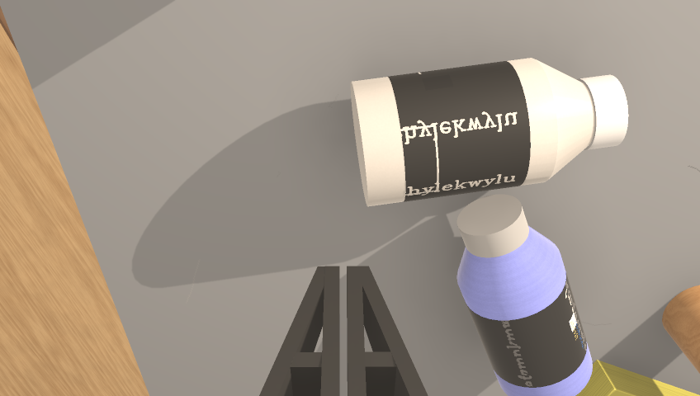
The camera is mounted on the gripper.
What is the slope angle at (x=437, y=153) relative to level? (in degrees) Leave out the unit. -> 9
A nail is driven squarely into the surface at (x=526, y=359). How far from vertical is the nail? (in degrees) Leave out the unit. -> 19
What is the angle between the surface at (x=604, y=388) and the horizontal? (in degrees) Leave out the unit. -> 90
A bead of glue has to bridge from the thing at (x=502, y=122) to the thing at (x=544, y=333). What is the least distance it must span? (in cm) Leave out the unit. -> 1.3
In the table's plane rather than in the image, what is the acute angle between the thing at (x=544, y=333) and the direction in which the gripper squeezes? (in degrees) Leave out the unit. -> 67
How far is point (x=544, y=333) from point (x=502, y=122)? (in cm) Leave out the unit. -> 11.1
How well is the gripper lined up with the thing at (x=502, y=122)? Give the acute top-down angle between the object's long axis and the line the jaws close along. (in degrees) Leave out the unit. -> 6
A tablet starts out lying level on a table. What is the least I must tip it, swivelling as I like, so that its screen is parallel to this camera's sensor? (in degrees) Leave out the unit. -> 30
